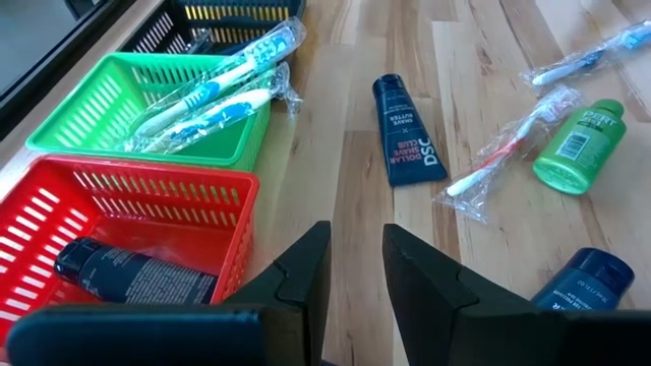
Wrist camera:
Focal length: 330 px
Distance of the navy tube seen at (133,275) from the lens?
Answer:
Approx. 7.7in.
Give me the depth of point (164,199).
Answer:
Approx. 8.6in.
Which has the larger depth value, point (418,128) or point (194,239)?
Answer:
Point (418,128).
